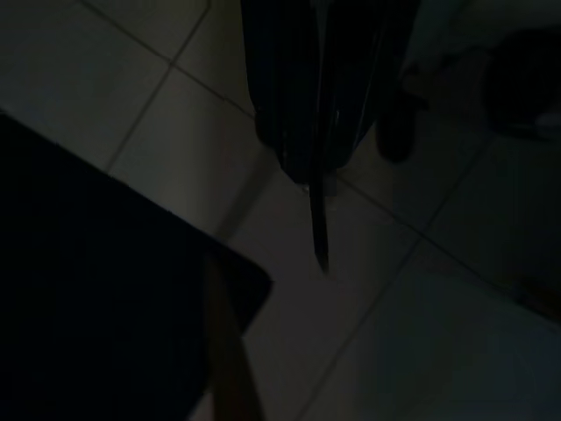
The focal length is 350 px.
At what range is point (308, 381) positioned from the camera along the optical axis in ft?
2.54

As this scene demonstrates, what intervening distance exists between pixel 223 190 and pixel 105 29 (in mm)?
363

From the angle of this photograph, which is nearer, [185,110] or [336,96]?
[336,96]

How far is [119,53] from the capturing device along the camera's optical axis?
2.085ft

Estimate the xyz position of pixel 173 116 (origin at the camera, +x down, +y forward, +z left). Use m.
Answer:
(-0.192, 0.661, 0.205)

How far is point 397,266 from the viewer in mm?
735

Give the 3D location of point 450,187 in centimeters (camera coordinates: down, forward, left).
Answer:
(-6.0, 71.2, -34.9)

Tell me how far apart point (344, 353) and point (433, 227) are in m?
0.33

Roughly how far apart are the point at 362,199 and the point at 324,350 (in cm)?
34.2

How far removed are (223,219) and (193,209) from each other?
0.06 metres

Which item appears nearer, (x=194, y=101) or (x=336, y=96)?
(x=336, y=96)

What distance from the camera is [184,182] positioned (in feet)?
2.25

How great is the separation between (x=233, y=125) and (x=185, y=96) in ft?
0.35

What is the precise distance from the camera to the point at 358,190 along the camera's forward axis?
27.38 inches

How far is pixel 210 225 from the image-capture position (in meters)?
0.70

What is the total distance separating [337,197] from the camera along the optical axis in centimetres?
69.7

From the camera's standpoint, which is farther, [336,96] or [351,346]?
[351,346]

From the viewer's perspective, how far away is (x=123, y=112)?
654mm

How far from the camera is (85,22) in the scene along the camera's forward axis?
622mm

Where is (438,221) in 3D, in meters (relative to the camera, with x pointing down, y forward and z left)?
(0.010, 0.724, -0.330)

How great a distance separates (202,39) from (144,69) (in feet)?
0.40
